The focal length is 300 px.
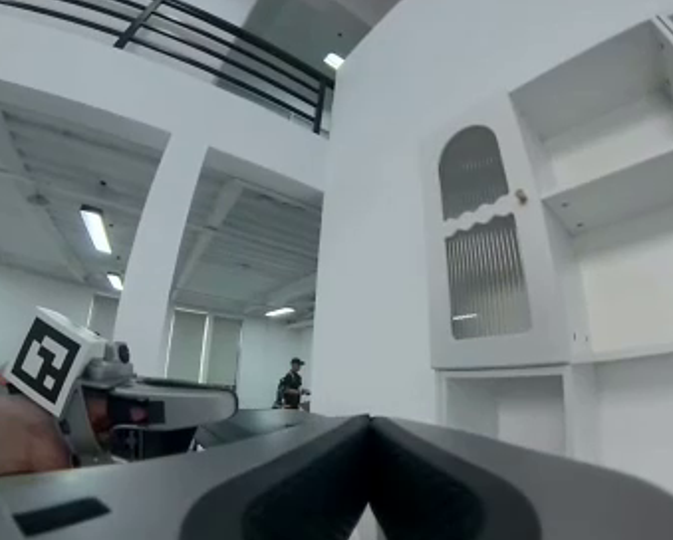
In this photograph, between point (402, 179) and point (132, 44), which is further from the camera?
point (132, 44)

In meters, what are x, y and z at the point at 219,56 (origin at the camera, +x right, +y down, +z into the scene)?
(-0.936, -1.624, 1.946)

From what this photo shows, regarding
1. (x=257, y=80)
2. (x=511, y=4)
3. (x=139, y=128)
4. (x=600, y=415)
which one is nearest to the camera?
(x=600, y=415)

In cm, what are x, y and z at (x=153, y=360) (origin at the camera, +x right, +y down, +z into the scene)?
(-81.2, 39.8, 120.7)

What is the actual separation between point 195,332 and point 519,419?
6777mm

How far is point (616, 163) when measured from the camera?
21.75 inches

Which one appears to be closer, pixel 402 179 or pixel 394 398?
pixel 394 398

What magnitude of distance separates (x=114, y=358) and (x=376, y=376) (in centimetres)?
105.9

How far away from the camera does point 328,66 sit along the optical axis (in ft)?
12.609

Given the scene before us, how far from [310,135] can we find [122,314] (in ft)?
5.315

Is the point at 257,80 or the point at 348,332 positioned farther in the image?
the point at 257,80

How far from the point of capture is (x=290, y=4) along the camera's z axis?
2976mm

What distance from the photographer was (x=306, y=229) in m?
3.036

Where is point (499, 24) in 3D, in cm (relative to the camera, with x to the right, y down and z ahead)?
(65.9, -103.7, 91.9)

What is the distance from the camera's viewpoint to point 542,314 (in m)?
0.460

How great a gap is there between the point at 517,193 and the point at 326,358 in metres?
1.250

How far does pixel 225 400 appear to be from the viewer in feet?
0.823

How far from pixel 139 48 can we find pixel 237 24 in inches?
46.18

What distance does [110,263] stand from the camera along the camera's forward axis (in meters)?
4.254

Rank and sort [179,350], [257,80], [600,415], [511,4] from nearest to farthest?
[600,415] < [511,4] < [257,80] < [179,350]

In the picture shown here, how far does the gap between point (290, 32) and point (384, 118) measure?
10.085 ft

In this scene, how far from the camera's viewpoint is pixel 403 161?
4.244 ft

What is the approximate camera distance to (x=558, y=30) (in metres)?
0.686
